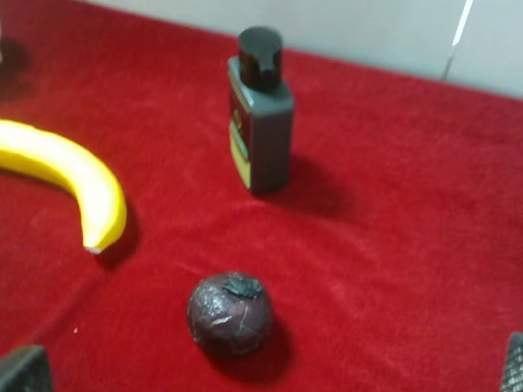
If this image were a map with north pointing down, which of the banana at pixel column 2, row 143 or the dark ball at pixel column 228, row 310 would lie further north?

the dark ball

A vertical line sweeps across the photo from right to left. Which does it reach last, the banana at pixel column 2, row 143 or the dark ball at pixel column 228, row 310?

the banana

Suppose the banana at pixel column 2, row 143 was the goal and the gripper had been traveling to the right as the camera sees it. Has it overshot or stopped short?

overshot

